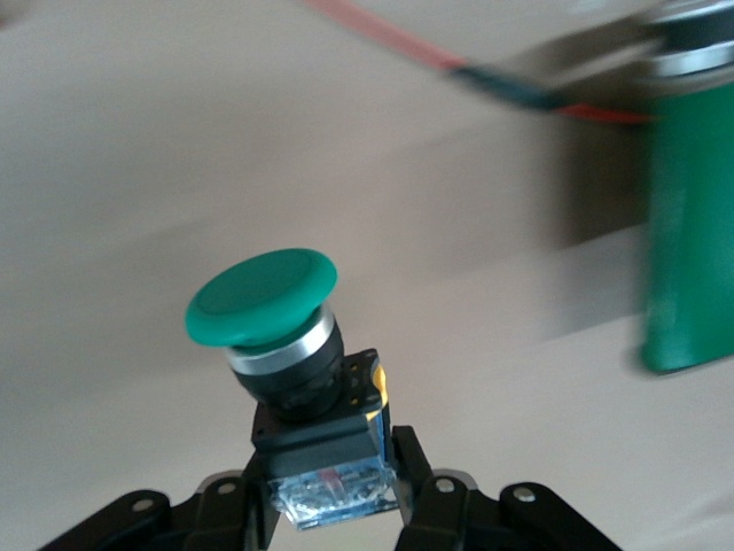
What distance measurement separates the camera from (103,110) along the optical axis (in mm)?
192

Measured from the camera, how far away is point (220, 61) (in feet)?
0.621

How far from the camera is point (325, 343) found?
0.105m

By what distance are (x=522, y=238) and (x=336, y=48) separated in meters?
0.145

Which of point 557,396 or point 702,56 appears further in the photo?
point 557,396

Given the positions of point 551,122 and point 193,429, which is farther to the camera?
point 193,429

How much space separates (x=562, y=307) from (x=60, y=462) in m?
0.351

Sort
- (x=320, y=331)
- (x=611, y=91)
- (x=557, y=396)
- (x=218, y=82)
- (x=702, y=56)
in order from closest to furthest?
(x=320, y=331)
(x=702, y=56)
(x=218, y=82)
(x=611, y=91)
(x=557, y=396)

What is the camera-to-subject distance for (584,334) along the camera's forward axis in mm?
309

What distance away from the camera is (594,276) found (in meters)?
0.282

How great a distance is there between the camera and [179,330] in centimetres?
25.6

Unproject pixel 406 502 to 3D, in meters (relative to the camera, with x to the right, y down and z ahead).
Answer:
(0.009, 0.059, 0.117)

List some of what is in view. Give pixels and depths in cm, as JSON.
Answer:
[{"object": "green button", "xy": [294, 369], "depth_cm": 10.2}]

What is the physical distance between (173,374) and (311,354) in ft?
0.672

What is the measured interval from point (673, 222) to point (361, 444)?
6.71 inches

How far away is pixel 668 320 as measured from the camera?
0.221 meters

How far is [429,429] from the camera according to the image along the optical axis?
0.338 m

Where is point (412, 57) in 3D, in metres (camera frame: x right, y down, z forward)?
(0.019, -0.101, 0.200)
